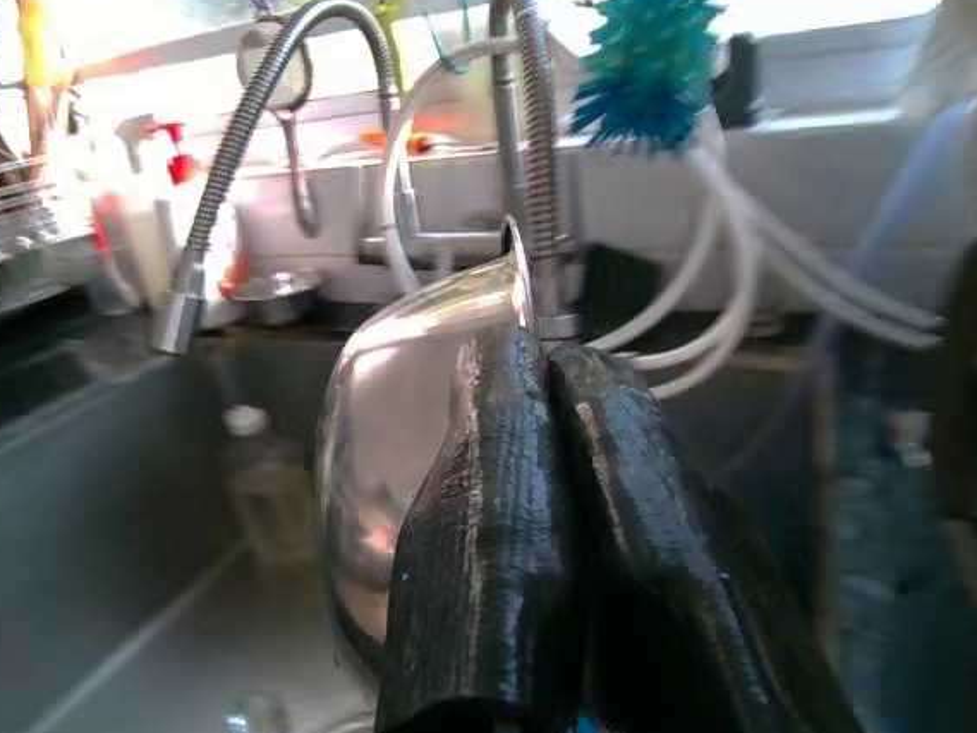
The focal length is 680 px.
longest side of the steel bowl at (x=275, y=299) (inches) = 3
